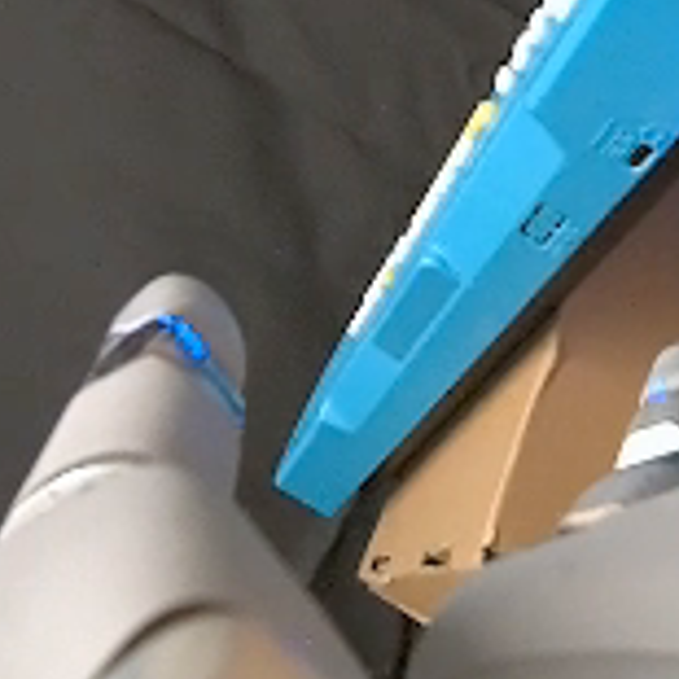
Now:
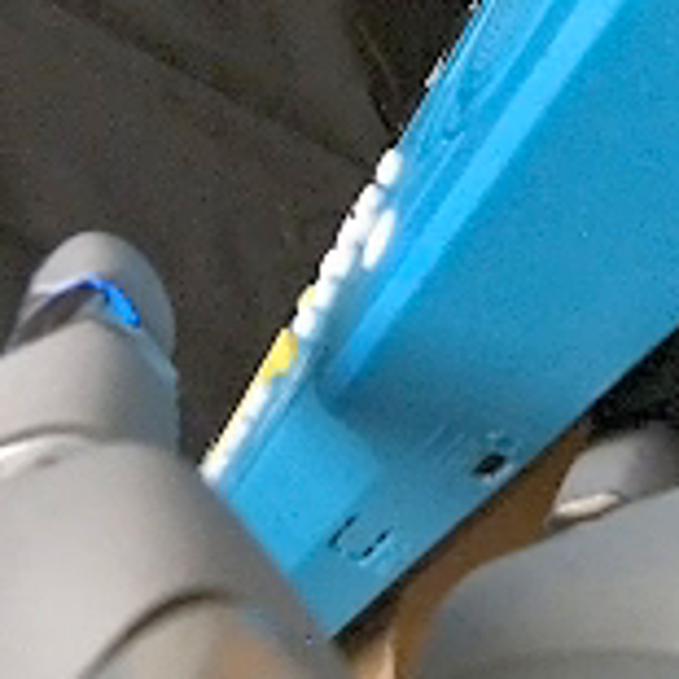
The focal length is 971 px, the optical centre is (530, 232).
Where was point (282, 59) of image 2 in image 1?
out of view
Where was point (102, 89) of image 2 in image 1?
out of view
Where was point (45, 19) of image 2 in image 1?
out of view
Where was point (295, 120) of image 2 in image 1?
out of view
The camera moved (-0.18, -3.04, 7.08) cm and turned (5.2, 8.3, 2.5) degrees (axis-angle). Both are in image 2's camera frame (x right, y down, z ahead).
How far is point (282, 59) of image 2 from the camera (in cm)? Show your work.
Same point in image 1: out of view, so can't triangulate
Estimated depth ≈ 53.2 cm
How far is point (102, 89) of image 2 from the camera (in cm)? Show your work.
Same point in image 1: out of view, so can't triangulate
Estimated depth ≈ 50.6 cm
